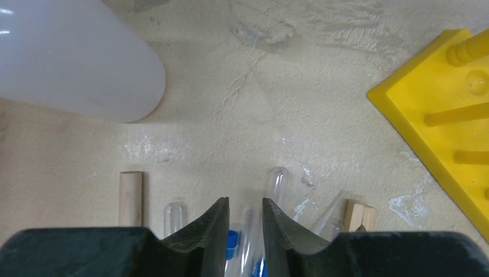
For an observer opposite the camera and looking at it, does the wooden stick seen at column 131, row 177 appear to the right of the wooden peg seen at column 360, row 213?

yes

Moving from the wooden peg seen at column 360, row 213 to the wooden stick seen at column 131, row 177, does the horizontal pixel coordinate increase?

no

